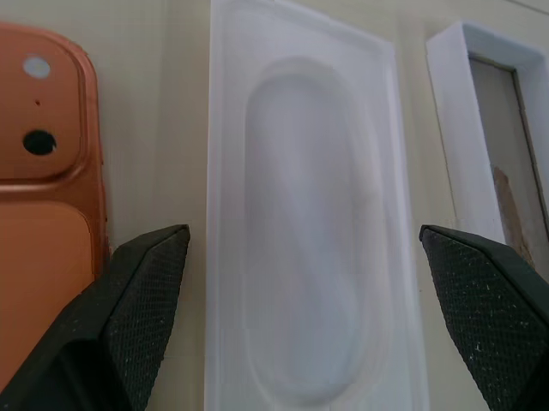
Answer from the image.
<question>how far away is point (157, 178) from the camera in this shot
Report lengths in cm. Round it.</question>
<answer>10 cm.</answer>
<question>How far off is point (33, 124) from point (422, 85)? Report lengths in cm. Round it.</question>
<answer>18 cm.</answer>
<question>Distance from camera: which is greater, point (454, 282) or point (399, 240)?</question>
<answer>Point (399, 240).</answer>
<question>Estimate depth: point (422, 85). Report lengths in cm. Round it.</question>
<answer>18 cm.</answer>
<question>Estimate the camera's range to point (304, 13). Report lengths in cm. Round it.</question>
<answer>14 cm.</answer>
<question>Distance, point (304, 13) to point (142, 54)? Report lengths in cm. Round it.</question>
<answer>7 cm.</answer>
